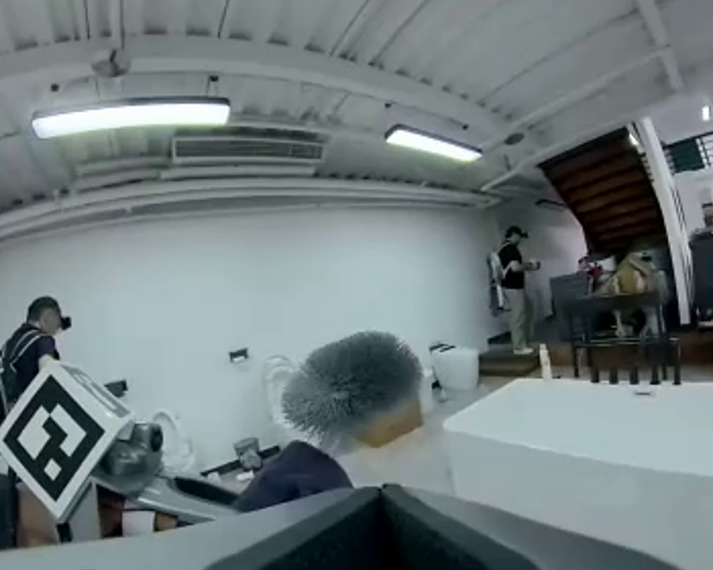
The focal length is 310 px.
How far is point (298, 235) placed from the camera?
3.183m

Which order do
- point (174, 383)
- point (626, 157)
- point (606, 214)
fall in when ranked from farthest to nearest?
point (606, 214)
point (626, 157)
point (174, 383)

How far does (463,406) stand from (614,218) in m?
3.310

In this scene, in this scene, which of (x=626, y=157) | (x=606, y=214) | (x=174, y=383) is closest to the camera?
(x=174, y=383)

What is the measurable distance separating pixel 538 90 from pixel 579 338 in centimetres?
254.7

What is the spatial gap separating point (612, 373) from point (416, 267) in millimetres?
2708

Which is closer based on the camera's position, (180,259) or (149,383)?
(149,383)

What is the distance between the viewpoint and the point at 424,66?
6.798ft

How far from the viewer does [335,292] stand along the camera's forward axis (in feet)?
10.551

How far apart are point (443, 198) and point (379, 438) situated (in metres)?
2.824

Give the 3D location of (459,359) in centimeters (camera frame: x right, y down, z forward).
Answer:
(112.3, 79.9, 316.8)

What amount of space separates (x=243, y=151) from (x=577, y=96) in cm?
288.2

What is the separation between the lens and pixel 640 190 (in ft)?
9.609

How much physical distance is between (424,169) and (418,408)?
8.763 ft

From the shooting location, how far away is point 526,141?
3.115 metres

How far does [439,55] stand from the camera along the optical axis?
1.978 metres

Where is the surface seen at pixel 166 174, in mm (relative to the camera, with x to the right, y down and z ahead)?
(-1521, -921, 2277)

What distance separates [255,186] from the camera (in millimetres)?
2662

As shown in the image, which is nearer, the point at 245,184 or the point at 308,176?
the point at 245,184

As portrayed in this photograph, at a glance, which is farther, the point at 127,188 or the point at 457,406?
the point at 457,406

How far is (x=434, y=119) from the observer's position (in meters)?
2.715

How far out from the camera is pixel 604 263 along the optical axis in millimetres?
3173

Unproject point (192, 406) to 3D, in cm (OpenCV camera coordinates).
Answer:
(-145.8, 101.5, 241.2)
